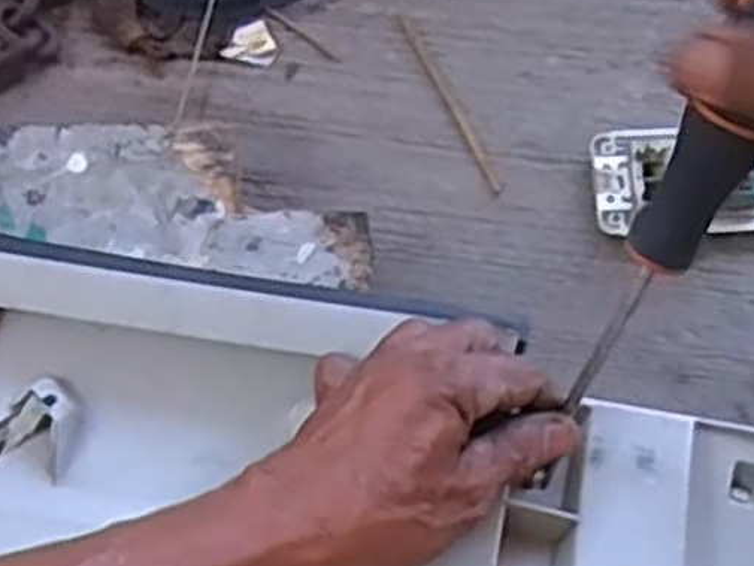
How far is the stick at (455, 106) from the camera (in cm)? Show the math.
Edge pixels: (399, 13), (501, 193)
True span ≈ 12.3 cm
Span in the image = √((501 − 399)² + (193 − 13)²) = 207 px
Focal length ≈ 1070 px
Distance from the camera = focal length × true span ÷ span in the image = 1070 × 12.3 ÷ 207 = 63.6 cm
